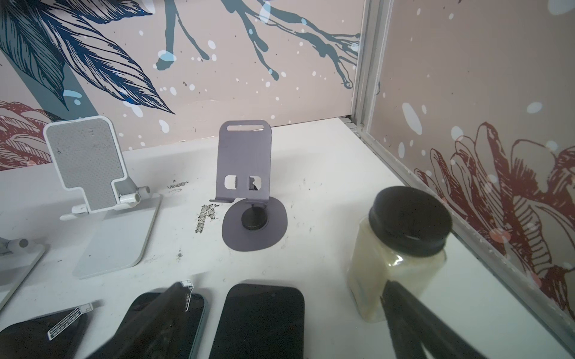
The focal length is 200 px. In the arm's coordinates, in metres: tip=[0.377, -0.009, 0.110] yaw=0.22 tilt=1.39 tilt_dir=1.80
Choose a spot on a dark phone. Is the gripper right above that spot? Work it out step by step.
Dark phone: pixel (190, 334)
Spot straight below the gripper: (288, 355)
Offset right in the image ≈ -0.079 m
Offset up in the image ≈ 0.014 m
Image right, in the arm's axes = (cos(yaw), sin(yaw)) = (cos(0.22), sin(0.22)) = (0.976, 0.218)
Image up, in the arm's axes = (-sin(yaw), cos(yaw)) = (-0.218, 0.976)
Move = offset right × image right + offset up × image up = -0.079 × (0.976, 0.218) + 0.014 × (-0.218, 0.976) = (-0.080, -0.004) m
Goal = tip + move = (0.377, -0.009) + (-0.080, -0.004) = (0.297, -0.013) m
Length of the move = √((-0.080)² + (-0.004)²) = 0.080 m
Lined up (within 0.02 m)? 0.080 ≥ 0.02, so no
